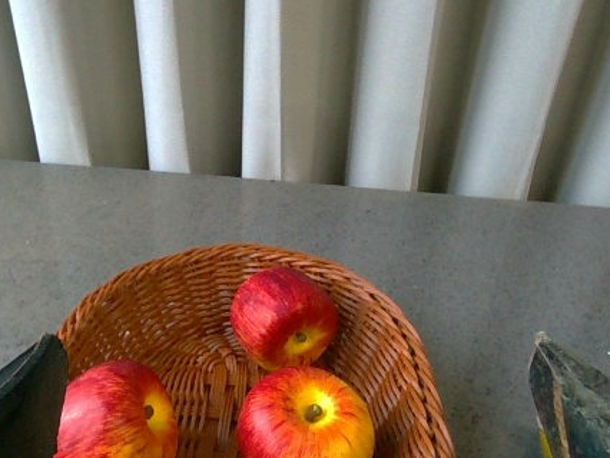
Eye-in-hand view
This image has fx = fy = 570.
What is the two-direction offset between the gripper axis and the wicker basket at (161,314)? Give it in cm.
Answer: Move the gripper 6.9 centimeters left and 19.6 centimeters down.
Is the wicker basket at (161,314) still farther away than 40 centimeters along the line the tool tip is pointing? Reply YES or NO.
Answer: NO
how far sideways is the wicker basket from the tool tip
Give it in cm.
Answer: 6.9 centimeters left or so.
